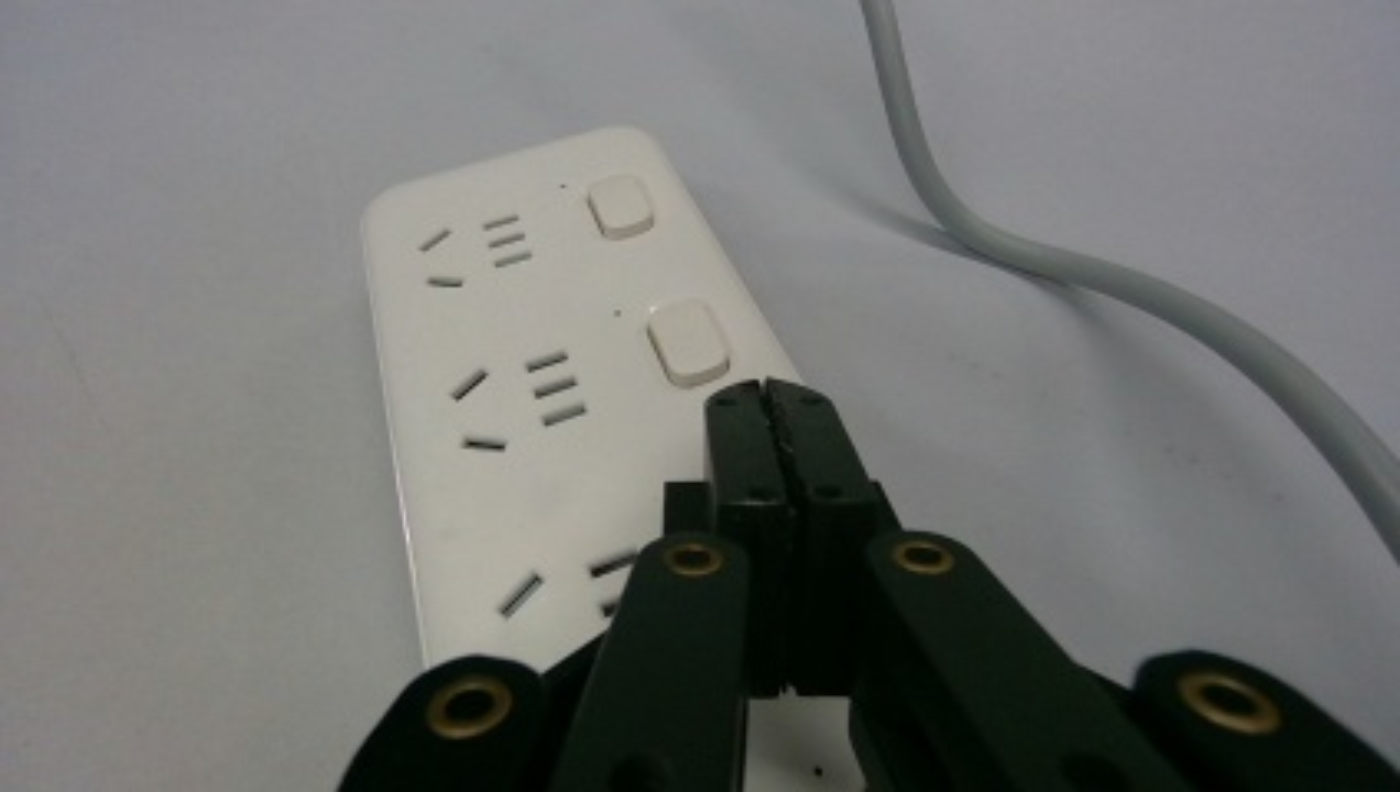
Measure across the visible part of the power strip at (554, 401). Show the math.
Actual span ≈ 7.0 cm
Opposite edges: (392, 427), (790, 365)
Span in pixels = √((790 − 392)² + (427 − 365)²) = 403 px
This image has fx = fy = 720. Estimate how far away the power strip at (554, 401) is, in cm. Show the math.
Distance = focal length × actual span / span in pixels = 720 × 7.0 / 403 = 12.5 cm
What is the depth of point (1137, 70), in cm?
22.0
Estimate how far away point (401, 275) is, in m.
0.14
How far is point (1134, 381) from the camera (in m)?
0.15
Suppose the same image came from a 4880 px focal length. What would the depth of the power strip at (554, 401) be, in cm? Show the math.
Distance = focal length × actual span / span in pixels = 4880 × 7.0 / 403 = 84.8 cm
